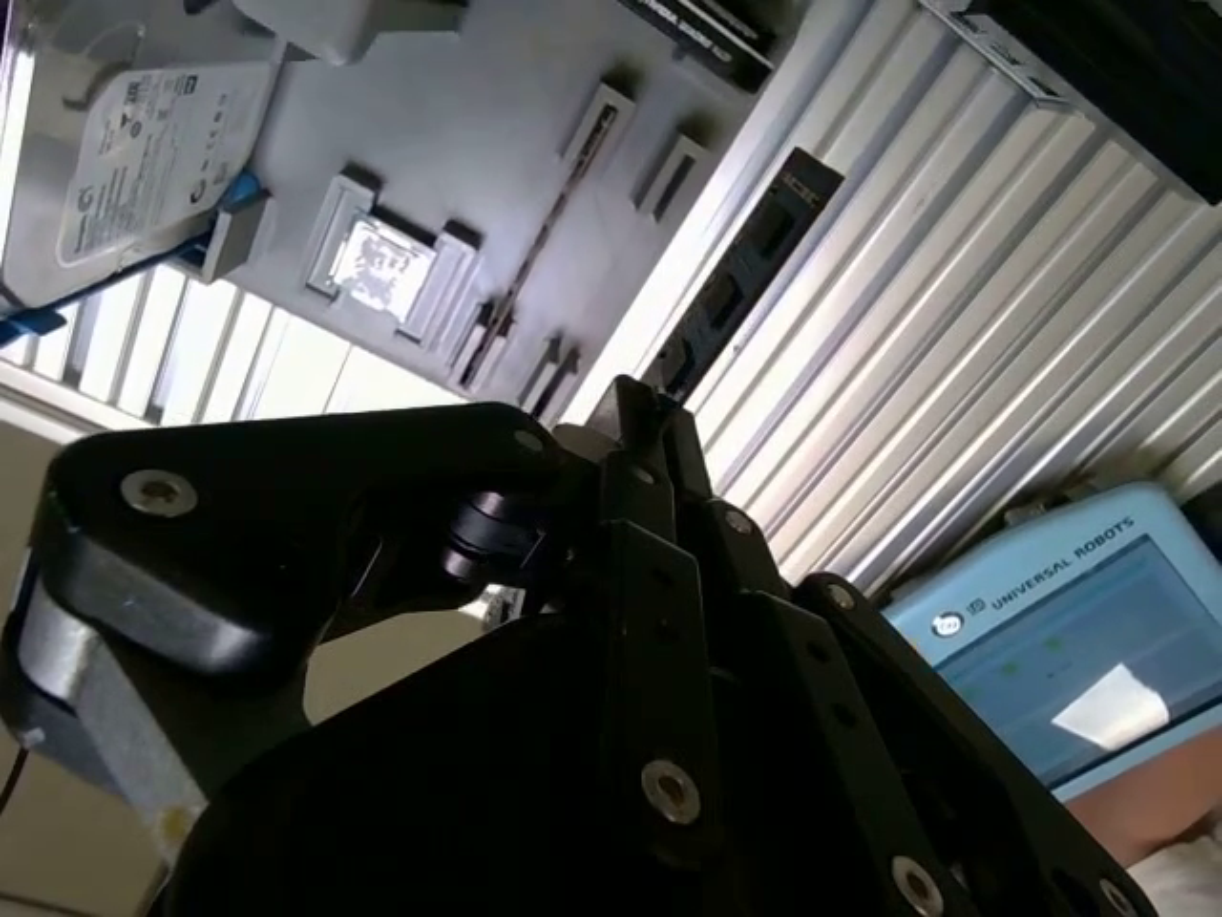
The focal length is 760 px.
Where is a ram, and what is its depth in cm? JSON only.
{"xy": [755, 258], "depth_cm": 14.5}
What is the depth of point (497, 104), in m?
0.30
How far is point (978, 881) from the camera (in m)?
0.08
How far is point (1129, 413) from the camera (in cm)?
38.6
